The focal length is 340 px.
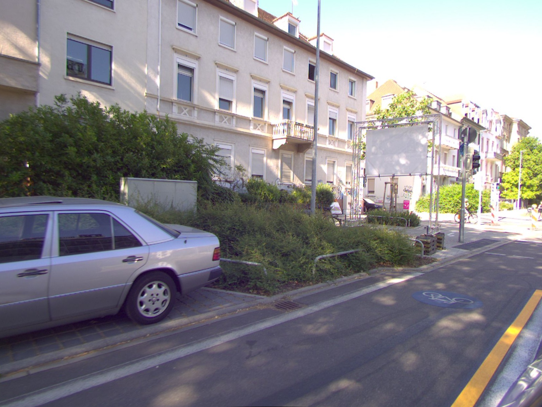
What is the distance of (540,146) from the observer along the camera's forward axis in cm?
5821

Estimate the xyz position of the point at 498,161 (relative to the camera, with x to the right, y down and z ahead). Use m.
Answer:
(39.91, -7.10, 59.24)

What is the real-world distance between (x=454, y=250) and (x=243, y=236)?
21.0 feet

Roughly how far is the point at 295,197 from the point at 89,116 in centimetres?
1194

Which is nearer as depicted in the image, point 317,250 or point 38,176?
point 317,250

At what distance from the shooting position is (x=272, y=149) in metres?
21.7

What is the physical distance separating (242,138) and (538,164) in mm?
59456

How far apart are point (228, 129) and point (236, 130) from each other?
1.77ft

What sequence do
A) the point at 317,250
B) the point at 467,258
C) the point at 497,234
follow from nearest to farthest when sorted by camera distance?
the point at 317,250
the point at 467,258
the point at 497,234

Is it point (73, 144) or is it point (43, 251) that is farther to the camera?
point (73, 144)

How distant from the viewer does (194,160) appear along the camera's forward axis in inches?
501

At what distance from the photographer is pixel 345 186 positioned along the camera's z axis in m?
27.5

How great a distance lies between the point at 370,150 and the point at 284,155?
37.1 ft

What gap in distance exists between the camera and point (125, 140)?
36.2 ft

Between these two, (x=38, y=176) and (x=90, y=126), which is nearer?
(x=38, y=176)

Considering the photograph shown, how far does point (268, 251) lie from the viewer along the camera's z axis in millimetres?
7244

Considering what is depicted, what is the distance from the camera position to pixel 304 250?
273 inches

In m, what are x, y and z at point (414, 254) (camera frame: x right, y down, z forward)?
(3.68, 1.27, 8.65)

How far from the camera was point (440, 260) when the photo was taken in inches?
330

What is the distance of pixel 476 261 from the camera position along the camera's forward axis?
8468 mm

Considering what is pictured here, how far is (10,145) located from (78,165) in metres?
1.66

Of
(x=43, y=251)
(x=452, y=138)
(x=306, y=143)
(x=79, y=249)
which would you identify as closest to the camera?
(x=43, y=251)

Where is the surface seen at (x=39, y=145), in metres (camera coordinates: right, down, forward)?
(-6.47, -1.55, 9.33)
